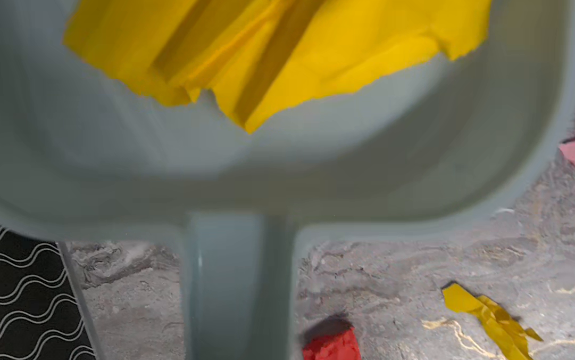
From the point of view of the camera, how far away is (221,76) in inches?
3.51

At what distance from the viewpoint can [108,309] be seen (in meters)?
0.47

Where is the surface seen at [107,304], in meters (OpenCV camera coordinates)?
(-0.257, 0.165, 0.472)

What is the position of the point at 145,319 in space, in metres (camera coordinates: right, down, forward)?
(-0.195, 0.176, 0.457)

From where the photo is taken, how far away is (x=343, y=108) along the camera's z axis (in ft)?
0.31

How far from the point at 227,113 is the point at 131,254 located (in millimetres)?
435

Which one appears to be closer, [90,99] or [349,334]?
[90,99]

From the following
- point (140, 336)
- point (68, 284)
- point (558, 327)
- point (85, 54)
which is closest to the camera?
point (85, 54)

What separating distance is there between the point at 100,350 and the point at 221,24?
554 mm

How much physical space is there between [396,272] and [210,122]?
0.34 m

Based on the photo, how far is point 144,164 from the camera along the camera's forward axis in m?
0.09

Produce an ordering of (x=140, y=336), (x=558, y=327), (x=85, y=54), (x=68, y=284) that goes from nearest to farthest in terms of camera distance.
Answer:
(x=85, y=54), (x=558, y=327), (x=140, y=336), (x=68, y=284)

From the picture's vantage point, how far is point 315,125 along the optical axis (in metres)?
0.10

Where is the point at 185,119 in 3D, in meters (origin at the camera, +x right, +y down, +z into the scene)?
(-0.027, -0.015, 0.091)

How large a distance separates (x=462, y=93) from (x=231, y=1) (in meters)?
0.06

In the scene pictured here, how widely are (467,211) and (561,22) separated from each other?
36 millimetres

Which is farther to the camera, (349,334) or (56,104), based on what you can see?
(349,334)

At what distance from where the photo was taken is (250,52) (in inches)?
3.51

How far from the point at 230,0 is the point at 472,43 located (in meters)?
0.06

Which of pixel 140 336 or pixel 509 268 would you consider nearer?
pixel 509 268

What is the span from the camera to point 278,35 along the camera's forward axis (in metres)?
0.09

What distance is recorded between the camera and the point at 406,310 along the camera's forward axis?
38.2cm

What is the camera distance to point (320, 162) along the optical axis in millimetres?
92
